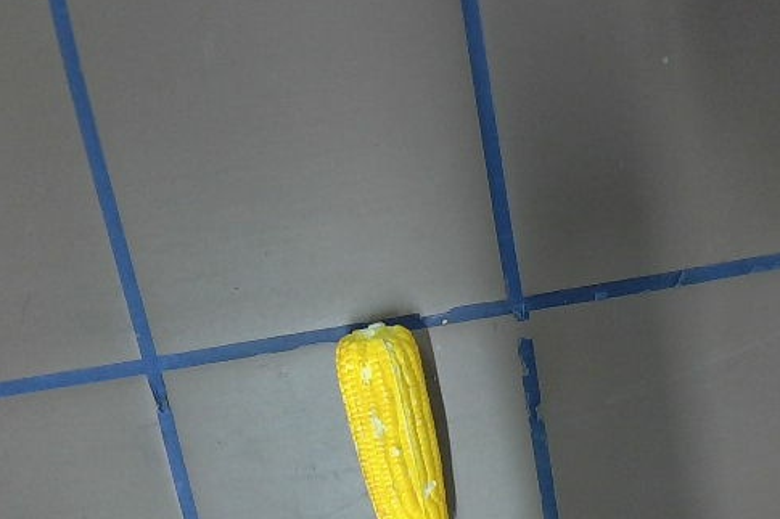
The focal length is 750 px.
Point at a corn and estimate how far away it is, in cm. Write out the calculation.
Position in the image: (383, 384)
Edge pixels: (362, 470), (439, 454)
Apparent span = sqrt((439 - 362)^2 + (470 - 454)^2) = 79 px
Physical span ≈ 4.8 cm
Depth = focal length * physical span / apparent span = 750 * 4.8 / 79 = 45.6 cm
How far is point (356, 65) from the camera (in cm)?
44.2
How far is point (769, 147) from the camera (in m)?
0.453
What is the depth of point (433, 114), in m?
0.448
